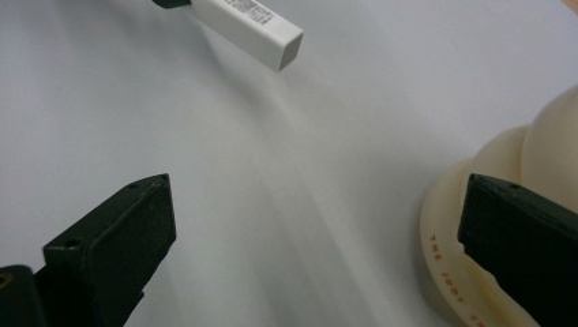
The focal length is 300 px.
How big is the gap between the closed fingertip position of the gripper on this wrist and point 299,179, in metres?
0.056

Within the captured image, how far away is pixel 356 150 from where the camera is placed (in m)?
0.184

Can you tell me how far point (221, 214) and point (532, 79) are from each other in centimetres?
27.6

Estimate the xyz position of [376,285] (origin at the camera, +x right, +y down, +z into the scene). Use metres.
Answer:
(0.045, 0.062, 0.149)

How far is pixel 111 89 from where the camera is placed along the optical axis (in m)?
0.173

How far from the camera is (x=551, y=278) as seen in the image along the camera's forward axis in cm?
6.4

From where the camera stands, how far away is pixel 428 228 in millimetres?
148

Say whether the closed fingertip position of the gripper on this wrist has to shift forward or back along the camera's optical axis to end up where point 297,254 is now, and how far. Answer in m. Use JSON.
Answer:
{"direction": "forward", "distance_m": 0.037}

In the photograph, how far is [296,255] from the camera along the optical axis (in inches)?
5.87

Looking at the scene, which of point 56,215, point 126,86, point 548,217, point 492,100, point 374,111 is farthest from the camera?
point 492,100

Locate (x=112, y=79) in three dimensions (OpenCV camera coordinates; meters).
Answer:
(-0.106, -0.050, 0.177)

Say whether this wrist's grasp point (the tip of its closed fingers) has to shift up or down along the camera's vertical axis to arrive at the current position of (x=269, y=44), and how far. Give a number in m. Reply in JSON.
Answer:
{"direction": "up", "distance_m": 0.065}

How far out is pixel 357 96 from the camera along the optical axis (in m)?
0.205

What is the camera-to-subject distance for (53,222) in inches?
5.37

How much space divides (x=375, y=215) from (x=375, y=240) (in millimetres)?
14

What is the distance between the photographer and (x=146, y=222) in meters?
0.075

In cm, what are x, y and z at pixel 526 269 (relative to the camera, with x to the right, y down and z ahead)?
(5.6, 2.5, 6.9)

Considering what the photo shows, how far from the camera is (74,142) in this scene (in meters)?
0.155

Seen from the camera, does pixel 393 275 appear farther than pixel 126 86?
No

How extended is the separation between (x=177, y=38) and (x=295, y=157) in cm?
11.6

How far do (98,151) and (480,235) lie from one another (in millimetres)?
172

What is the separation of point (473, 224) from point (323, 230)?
0.278ft

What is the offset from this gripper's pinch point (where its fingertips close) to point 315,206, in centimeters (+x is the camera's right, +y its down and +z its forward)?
(0.6, 1.7, 5.1)

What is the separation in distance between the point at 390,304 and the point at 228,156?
11.4 centimetres

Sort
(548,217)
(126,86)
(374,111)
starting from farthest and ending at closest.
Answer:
(374,111)
(126,86)
(548,217)

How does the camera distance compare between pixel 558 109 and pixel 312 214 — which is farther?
pixel 312 214

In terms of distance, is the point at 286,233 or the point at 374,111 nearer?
the point at 286,233
